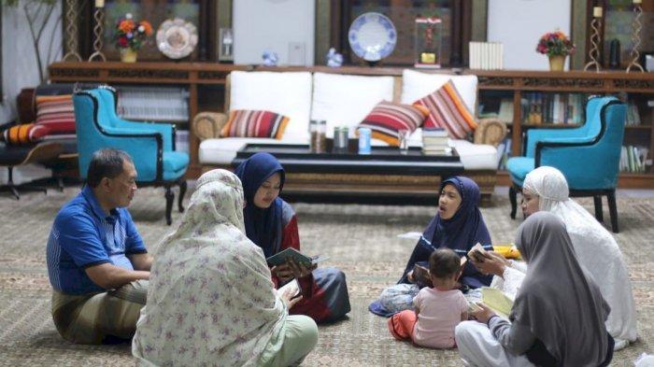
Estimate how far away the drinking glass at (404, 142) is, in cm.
847.7
